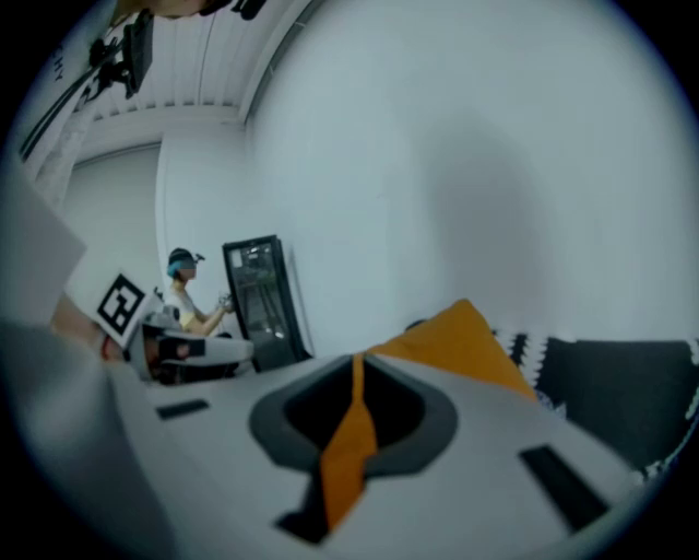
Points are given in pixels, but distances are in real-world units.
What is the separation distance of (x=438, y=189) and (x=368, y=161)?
0.837ft

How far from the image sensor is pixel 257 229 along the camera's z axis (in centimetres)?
164.0

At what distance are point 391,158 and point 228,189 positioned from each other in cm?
186.5

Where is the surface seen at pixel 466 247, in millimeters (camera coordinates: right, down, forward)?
(259, -59, 326)

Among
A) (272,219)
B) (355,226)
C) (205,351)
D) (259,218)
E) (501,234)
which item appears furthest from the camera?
(259,218)

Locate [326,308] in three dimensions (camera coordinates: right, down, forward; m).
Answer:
(-0.139, 0.187, 0.852)

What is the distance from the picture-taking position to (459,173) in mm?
298

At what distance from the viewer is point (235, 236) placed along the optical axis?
4.945 ft

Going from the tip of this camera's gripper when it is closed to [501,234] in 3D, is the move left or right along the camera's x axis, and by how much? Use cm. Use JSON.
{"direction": "right", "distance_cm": 31.5}

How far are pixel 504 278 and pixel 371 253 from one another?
1.237 ft

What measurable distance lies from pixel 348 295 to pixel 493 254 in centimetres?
52.0

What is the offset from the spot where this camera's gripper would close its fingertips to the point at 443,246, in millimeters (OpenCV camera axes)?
(229, -118, 259)

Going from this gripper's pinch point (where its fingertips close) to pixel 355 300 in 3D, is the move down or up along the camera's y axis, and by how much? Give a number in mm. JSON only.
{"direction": "down", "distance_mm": 54}

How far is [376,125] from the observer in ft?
1.35

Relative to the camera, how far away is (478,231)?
0.980 feet

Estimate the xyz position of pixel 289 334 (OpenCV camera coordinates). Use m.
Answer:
(-0.415, 0.402, 1.019)

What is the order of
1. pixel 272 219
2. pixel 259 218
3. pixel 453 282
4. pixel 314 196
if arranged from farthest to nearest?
pixel 259 218 > pixel 272 219 > pixel 314 196 > pixel 453 282

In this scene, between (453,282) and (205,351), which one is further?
(453,282)

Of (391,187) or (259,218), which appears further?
(259,218)

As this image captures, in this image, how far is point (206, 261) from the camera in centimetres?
132.3

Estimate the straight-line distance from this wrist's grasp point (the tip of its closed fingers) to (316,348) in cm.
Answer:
111.2

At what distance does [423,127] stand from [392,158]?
4.68 inches

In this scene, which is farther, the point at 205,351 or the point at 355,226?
the point at 355,226

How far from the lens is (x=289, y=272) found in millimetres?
1135

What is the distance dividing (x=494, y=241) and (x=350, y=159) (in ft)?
1.70

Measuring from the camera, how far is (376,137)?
1.392 ft

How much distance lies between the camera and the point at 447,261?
1.202 ft
